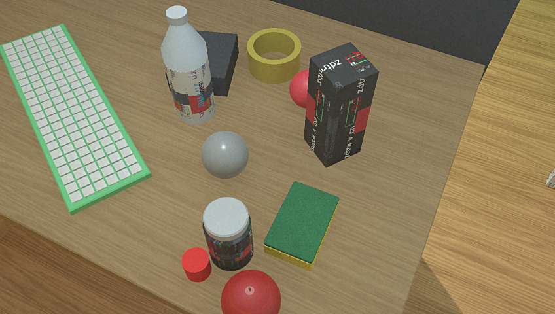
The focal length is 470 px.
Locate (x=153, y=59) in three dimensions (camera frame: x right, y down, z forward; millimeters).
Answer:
(-238, -187, 904)

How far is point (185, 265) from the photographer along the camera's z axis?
62.1 centimetres

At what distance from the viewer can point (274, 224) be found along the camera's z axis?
658mm

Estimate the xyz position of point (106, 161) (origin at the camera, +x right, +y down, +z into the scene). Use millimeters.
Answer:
(-270, 7, 741)

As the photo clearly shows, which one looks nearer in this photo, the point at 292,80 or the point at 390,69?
the point at 292,80

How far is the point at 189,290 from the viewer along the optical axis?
0.635 metres

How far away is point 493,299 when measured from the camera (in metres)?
1.488

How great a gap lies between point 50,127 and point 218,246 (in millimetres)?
397

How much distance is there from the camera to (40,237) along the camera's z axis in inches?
27.69

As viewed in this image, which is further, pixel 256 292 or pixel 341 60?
pixel 341 60

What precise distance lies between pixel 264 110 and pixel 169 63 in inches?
7.68

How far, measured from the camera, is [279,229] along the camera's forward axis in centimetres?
65.4

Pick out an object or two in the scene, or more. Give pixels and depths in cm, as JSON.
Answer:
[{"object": "ball", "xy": [224, 154], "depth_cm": 68.7}, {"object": "keyboard", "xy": [72, 119], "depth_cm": 79.2}, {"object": "sponge", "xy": [301, 226], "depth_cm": 65.7}]

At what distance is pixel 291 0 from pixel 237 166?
53.3 centimetres

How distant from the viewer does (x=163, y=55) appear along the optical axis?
0.701 metres

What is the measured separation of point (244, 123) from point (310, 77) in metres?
0.184

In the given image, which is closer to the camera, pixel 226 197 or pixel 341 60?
pixel 226 197

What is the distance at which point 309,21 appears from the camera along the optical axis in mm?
972
